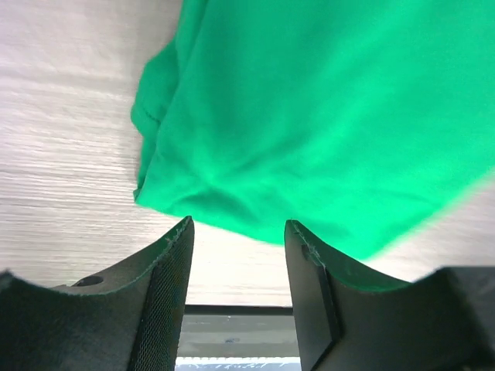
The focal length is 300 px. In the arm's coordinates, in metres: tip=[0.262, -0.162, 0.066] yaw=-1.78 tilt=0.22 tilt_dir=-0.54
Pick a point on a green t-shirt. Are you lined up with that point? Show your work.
Green t-shirt: at (339, 116)
Where the gripper would land: (236, 165)
Offset right in the picture: about 0.060 m
Offset up in the picture: about 0.031 m
Picture right, in the arm's axes = (cos(yaw), sin(yaw)) = (cos(-1.78), sin(-1.78)) = (-0.208, -0.978)
Picture up, in the arm's axes = (-sin(yaw), cos(yaw)) = (0.978, -0.208)
Move = offset right * picture right + offset up * picture up = 0.060 * (-0.208, -0.978) + 0.031 * (0.978, -0.208) = (0.018, -0.065) m
Target = tip + move = (0.262, -0.162) + (0.018, -0.065) = (0.280, -0.227) m
Distance to move = sqrt(0.018^2 + (-0.065)^2) = 0.067 m
Lined up (within 0.02 m)? 0.067 >= 0.02, so no
